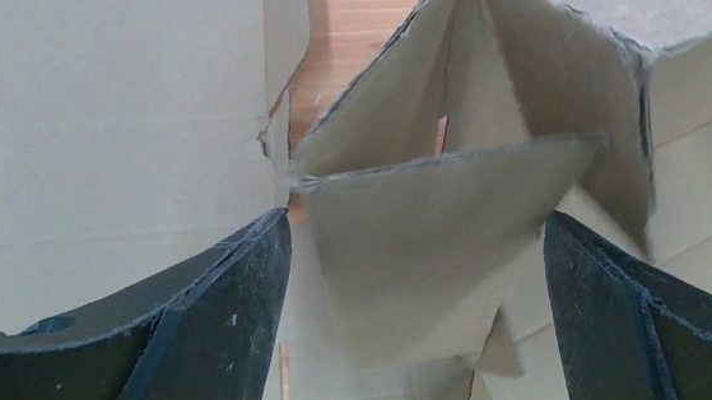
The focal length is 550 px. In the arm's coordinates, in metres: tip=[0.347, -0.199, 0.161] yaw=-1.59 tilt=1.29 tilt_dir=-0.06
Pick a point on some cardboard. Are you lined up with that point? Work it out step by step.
Cardboard: pixel (91, 24)
Spot straight below the gripper: (416, 222)
Offset right in the image: about -0.168 m
Offset up in the image: about 0.145 m
Image right, in the arm's axes = (cos(yaw), sin(yaw)) = (cos(-1.59), sin(-1.59)) = (-0.019, -1.000)
Image up, in the arm's axes = (-sin(yaw), cos(yaw)) = (1.000, -0.019)
Move = offset right * image right + offset up * image up = -0.168 * (-0.019, -1.000) + 0.145 * (1.000, -0.019) = (0.148, 0.165) m
Goal = tip + move = (0.347, -0.199) + (0.148, 0.165) = (0.495, -0.034) m
Length of the move = sqrt(0.148^2 + 0.165^2) = 0.222 m
Lined up (within 0.02 m)? 0.222 >= 0.02, so no
